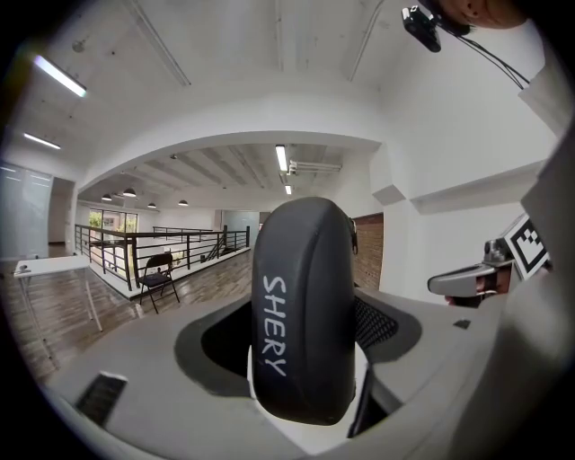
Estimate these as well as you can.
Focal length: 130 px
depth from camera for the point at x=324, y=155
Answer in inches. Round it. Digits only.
106
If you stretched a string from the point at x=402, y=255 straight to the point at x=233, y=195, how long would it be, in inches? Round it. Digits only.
164
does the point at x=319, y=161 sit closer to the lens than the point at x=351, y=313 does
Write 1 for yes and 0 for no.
0
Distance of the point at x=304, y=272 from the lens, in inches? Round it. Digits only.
3
